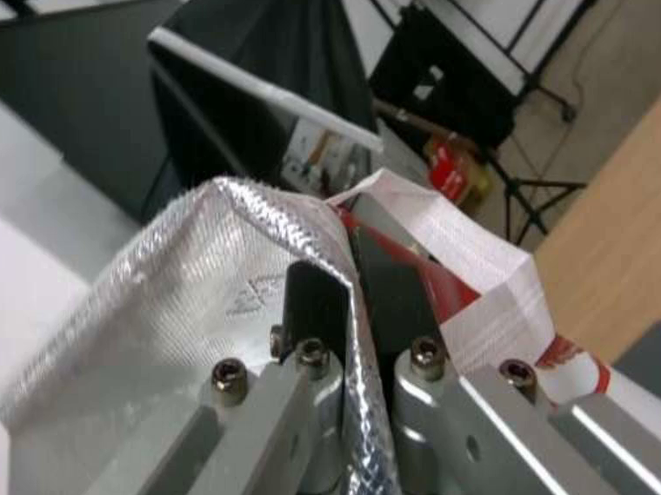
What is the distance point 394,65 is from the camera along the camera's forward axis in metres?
2.552

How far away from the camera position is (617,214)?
1.947 feet

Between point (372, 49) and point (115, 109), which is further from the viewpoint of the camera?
point (372, 49)

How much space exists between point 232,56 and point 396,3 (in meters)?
1.600

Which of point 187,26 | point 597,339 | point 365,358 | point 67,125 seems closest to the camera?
point 365,358

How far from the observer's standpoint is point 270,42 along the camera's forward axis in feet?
3.686

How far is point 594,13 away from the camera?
2.391 metres

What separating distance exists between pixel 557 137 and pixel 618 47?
1.319 feet

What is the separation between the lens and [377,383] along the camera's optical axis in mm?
96

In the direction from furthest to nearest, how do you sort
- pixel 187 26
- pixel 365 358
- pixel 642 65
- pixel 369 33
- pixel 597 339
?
1. pixel 369 33
2. pixel 642 65
3. pixel 187 26
4. pixel 597 339
5. pixel 365 358

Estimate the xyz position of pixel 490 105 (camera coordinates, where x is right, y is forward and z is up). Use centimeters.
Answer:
(97.9, 263.3, 65.9)

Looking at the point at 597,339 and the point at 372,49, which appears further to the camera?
the point at 372,49

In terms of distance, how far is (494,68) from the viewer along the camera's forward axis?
2.615 metres

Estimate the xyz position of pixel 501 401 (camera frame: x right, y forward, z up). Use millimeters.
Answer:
(31, 78, -21)

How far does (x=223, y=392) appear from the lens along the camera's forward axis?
8.9cm

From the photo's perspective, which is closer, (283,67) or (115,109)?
(115,109)

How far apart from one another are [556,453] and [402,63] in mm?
2650

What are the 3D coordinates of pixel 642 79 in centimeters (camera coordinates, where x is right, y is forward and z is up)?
(131.8, 182.8, 53.6)

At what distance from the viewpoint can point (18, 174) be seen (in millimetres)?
845

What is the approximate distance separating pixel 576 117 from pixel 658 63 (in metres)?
0.383

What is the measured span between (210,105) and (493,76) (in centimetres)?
203.5

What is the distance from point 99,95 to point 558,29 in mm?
2599

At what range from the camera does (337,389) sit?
3.69 inches
